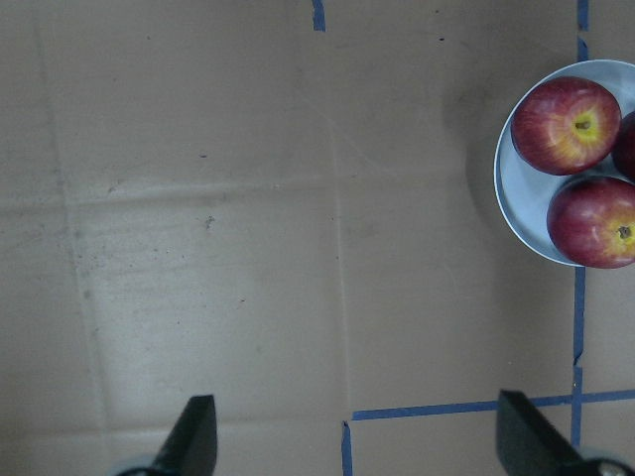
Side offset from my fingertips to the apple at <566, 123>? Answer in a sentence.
My estimate is 7.0 inches right.
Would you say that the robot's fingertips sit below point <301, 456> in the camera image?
No.
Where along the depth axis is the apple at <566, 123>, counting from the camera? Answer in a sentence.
I'd say 14.0 inches.
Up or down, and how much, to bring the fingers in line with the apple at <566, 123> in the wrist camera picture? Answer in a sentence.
I'd say 4.9 inches up.
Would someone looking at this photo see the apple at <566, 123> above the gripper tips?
Yes.
